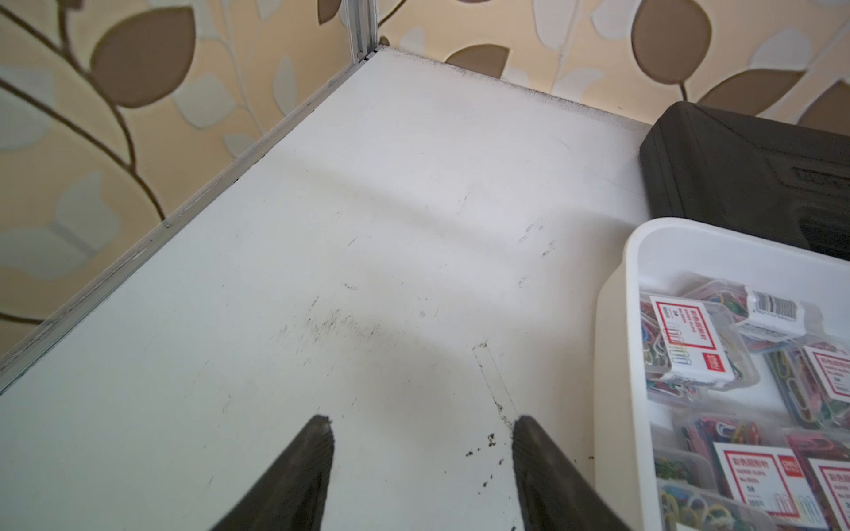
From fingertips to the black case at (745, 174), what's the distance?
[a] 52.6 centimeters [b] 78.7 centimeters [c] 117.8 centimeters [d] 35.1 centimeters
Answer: [d]
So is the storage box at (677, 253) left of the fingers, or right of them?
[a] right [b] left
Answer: [a]
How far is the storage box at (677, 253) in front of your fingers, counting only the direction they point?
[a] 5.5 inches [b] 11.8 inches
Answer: [a]
